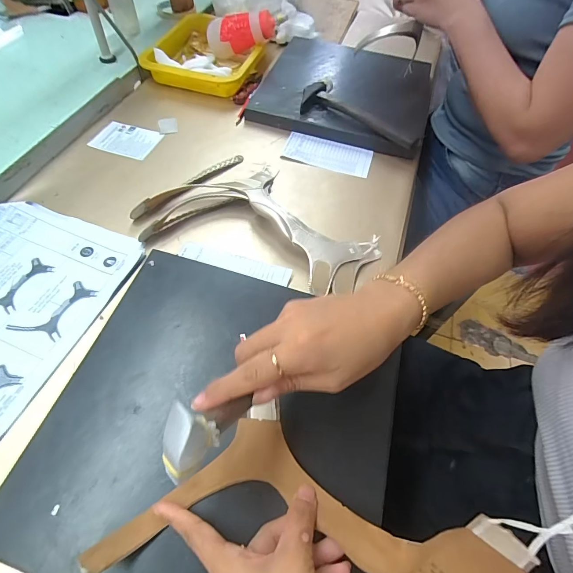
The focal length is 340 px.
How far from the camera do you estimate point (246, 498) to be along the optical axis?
283mm

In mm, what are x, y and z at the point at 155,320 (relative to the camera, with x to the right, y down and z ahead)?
(-140, 36, 365)

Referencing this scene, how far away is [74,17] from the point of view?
2.400 feet

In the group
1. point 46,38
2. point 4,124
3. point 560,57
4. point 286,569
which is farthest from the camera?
point 46,38

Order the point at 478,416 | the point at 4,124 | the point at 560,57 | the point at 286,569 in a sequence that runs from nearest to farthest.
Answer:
the point at 286,569
the point at 478,416
the point at 560,57
the point at 4,124

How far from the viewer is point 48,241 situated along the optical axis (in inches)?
16.71

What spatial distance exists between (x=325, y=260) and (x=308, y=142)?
0.870 ft

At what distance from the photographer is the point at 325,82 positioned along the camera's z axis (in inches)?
23.54

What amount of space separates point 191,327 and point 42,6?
857 mm

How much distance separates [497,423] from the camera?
14.53 inches

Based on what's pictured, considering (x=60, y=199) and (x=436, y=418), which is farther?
(x=60, y=199)

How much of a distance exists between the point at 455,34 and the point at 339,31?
15.11 inches

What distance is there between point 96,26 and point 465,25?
601mm

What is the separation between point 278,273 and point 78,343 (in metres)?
0.234

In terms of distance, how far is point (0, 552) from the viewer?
252 millimetres

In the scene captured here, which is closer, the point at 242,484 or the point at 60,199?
the point at 242,484

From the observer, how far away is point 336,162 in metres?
0.560

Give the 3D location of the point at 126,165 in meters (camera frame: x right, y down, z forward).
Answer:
(-0.246, -0.186, 0.526)

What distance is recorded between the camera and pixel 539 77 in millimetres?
459

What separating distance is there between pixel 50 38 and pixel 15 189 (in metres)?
0.396

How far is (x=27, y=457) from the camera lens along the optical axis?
286mm

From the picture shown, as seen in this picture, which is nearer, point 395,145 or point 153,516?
point 153,516

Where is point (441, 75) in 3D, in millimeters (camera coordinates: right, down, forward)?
(406, -554, 917)
